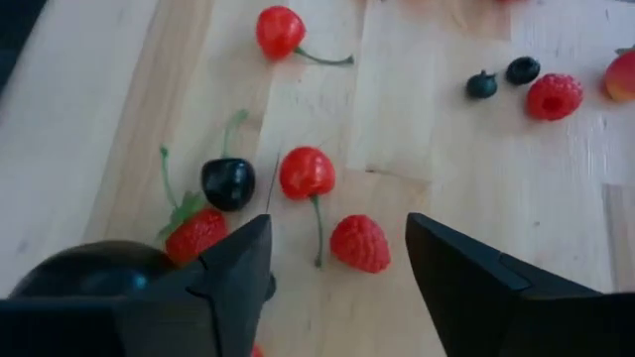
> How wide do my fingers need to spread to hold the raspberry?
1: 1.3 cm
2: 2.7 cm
2
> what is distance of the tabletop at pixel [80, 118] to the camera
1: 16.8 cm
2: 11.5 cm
1
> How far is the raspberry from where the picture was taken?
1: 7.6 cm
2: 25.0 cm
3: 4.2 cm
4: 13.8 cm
4
